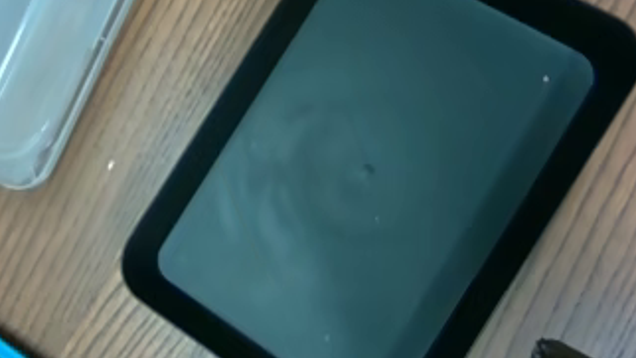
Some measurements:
* **depth at point (561, 335):** 39 centimeters.
* **Distance (the black tray at pixel (380, 180), point (291, 258)):** 7 centimeters.
* **point (157, 14) camera distance:** 41 centimeters.
* **point (157, 14) to point (561, 335) dist:** 31 centimeters.
* **the black tray at pixel (380, 180) depth value:** 40 centimeters.
* **point (291, 258) camera depth:** 40 centimeters.
* **point (342, 208) distance from viewpoint:** 40 centimeters.
* **camera range to point (151, 72):** 41 centimeters.
